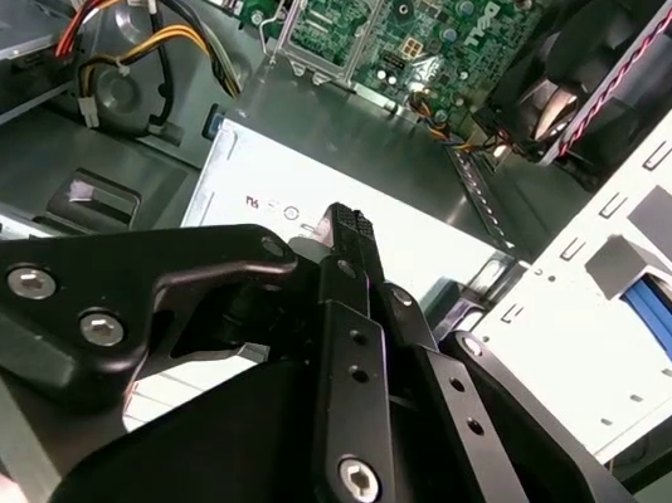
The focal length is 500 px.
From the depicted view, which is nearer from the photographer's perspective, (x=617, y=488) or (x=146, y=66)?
(x=617, y=488)

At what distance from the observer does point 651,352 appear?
18.25 inches

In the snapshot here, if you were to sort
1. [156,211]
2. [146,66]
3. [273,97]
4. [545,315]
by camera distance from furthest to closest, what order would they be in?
[545,315] → [146,66] → [156,211] → [273,97]

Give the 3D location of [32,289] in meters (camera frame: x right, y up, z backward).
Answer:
(-0.044, -0.005, -0.069)

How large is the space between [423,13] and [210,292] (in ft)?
0.85

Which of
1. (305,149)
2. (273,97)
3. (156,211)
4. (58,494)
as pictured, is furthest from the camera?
(156,211)

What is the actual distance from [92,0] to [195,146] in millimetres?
114

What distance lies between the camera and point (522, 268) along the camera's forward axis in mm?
215

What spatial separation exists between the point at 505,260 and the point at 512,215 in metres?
0.05

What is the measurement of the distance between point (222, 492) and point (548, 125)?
22.0cm

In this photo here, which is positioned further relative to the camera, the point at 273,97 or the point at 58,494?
the point at 273,97

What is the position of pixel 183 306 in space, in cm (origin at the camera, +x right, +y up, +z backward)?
(-2.9, -1.0, -9.2)

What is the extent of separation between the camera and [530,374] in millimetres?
478

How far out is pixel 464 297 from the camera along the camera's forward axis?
22.7 centimetres

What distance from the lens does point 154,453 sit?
62 millimetres

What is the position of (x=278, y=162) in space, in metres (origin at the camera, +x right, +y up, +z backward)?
(-0.023, 0.036, -0.203)

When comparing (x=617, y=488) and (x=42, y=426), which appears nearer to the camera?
(x=42, y=426)

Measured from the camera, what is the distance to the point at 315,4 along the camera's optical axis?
29.4 cm

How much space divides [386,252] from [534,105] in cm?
10.7

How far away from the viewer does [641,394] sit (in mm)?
490

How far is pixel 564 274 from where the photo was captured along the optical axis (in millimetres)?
211

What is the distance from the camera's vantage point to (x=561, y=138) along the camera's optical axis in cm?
19.4

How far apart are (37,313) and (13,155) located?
25.5 centimetres
